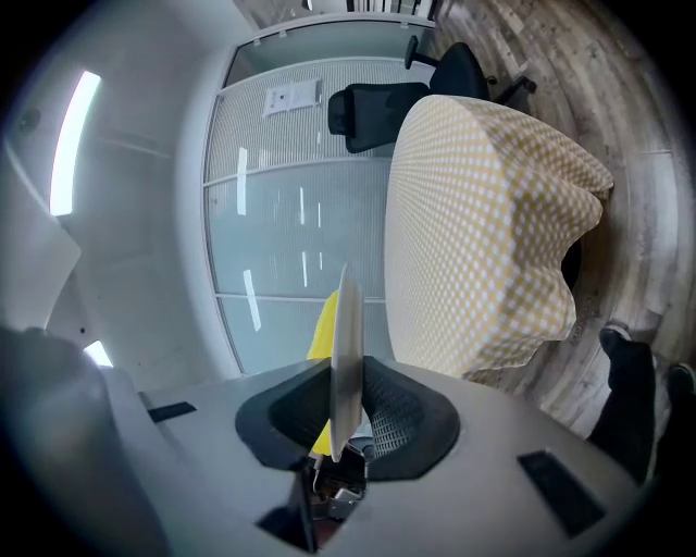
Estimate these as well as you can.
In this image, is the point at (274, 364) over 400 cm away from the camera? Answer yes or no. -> no
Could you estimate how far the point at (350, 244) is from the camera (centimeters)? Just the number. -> 118.3
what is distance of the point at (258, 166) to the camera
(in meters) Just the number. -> 1.063
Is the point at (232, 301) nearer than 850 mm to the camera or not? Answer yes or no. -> no
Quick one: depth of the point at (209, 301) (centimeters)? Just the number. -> 142.1
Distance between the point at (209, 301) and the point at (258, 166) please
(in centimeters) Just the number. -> 140.6
